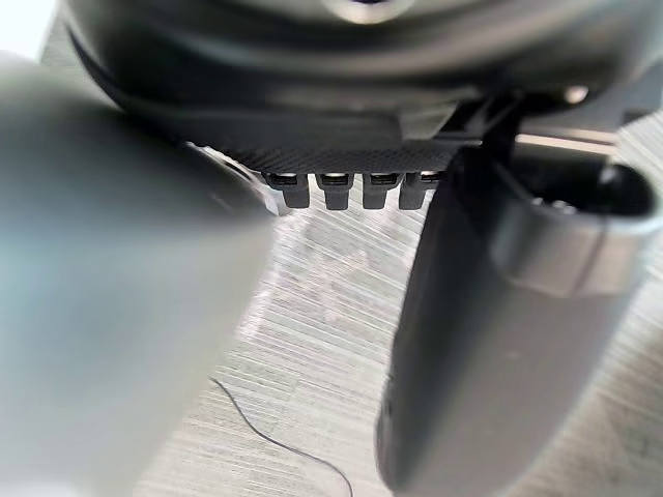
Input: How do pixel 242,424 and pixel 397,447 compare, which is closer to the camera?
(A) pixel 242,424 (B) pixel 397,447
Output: (B)
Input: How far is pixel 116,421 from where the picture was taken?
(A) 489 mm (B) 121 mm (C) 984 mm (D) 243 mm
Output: (B)
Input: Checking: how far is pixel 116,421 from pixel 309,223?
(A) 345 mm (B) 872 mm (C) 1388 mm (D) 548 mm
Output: (D)
